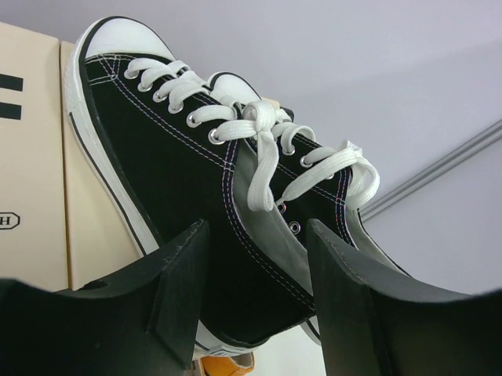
Operator: Where's the black sneaker at (161, 137) relative to the claw, left or right?
A: left B: right
Robot: A: left
Operator: how far till the fingertips are even with the black sneaker at (161, 137)
A: 5 centimeters B: 10 centimeters
Robot: A: 5 centimeters
